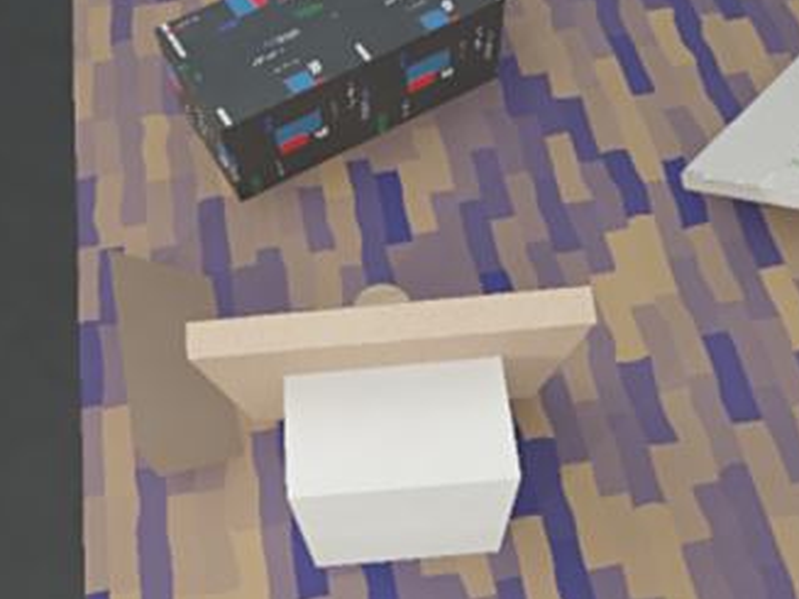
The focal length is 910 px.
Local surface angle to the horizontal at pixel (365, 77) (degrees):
89
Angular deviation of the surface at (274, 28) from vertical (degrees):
90
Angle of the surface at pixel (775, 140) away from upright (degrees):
59
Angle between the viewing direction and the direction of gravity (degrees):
30
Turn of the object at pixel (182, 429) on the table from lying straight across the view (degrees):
75
